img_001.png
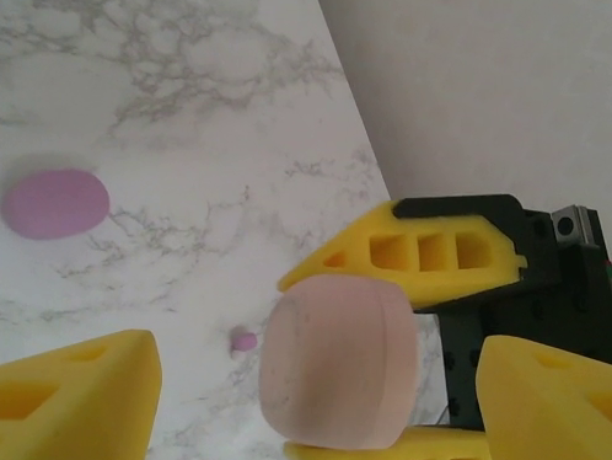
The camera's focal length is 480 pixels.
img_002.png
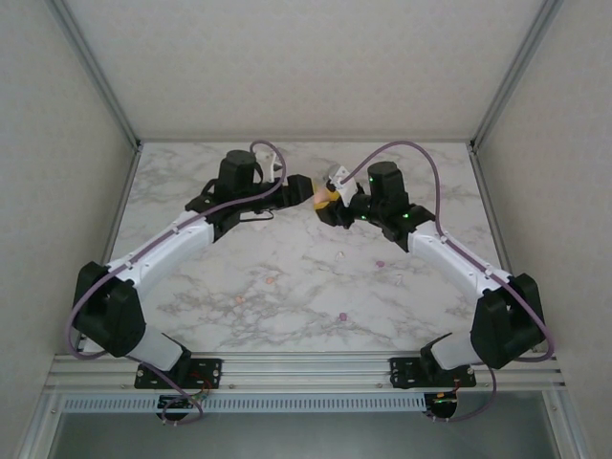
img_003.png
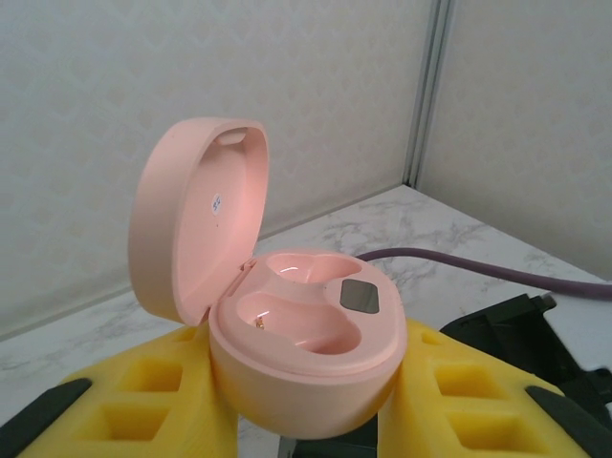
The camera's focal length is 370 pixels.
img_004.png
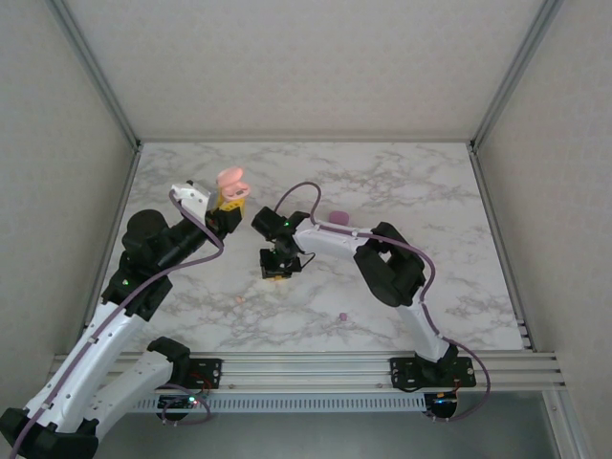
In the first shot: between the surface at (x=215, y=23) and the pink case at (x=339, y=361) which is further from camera the surface at (x=215, y=23)
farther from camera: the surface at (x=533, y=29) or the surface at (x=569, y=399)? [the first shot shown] the surface at (x=533, y=29)
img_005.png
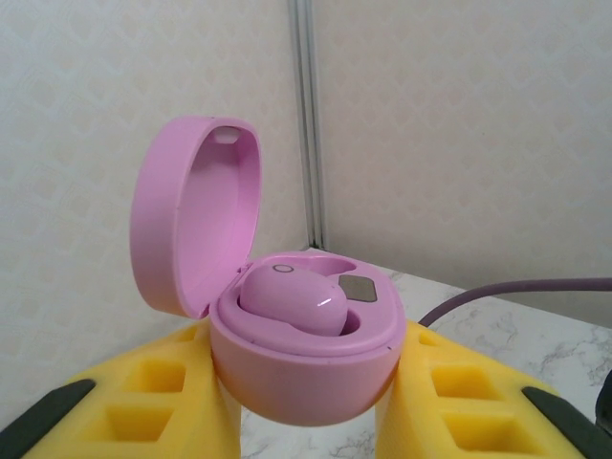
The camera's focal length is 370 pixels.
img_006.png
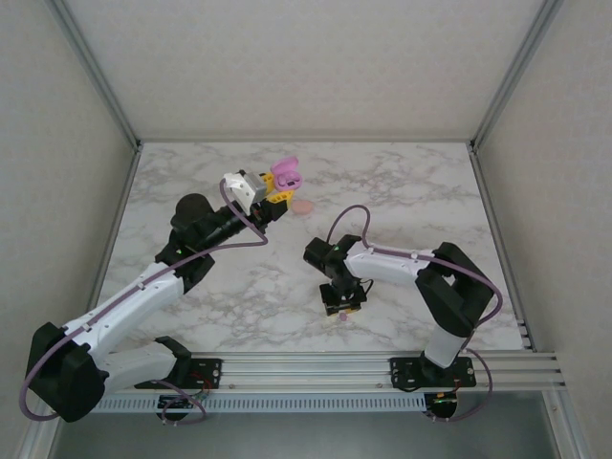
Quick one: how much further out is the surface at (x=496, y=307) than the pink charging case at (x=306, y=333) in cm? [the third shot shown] 12.8 centimeters
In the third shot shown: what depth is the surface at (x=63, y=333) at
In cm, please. 52.6 centimeters
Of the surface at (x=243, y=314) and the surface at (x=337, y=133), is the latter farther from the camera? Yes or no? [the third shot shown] yes
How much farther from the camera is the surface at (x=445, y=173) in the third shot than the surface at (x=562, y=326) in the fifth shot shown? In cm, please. 33.1 centimeters
